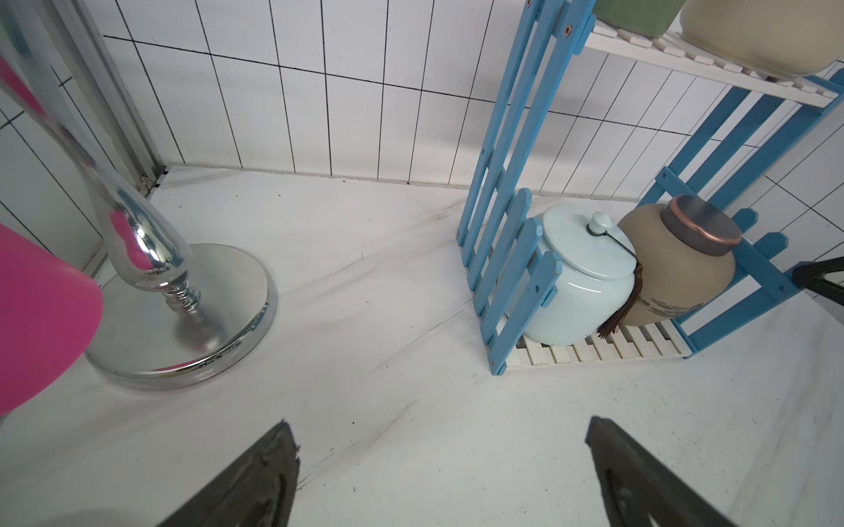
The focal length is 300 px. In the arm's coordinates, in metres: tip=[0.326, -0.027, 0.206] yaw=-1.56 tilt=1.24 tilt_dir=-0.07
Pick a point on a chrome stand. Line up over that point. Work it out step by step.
Chrome stand: pixel (192, 329)
Spot straight below the gripper: (381, 511)
Error right in the image ~ -0.187 m
Error up in the image ~ 0.116 m
Image right, in the arm's axes = (cos(yaw), sin(yaw)) = (cos(-1.56), sin(-1.56)) = (0.011, -1.000)
Image up, in the arm's axes = (-sin(yaw), cos(yaw)) = (1.000, 0.011)
Move = error right * image right + error up * image up = -0.187 * (0.011, -1.000) + 0.116 * (1.000, 0.011) = (0.114, 0.188) m
Target = tip + move = (0.326, -0.027) + (0.114, 0.188) = (0.440, 0.161) m
Distance to move = sqrt(0.114**2 + 0.188**2) = 0.220 m
Lined up before the move (within 0.02 m)? 0.220 >= 0.02, so no
